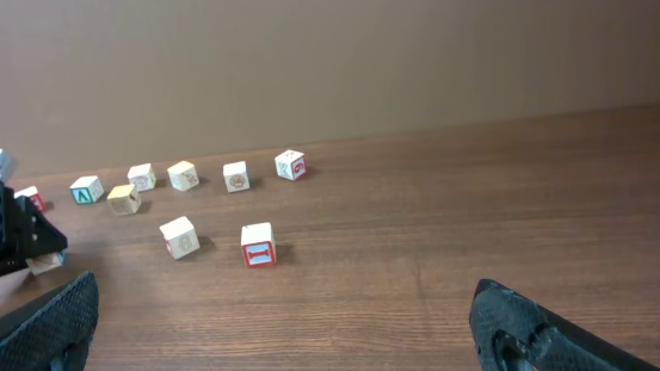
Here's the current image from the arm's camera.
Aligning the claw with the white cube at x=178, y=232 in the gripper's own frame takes 11 centimeters left and 17 centimeters down.
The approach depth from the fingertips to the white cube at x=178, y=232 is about 27 centimeters.
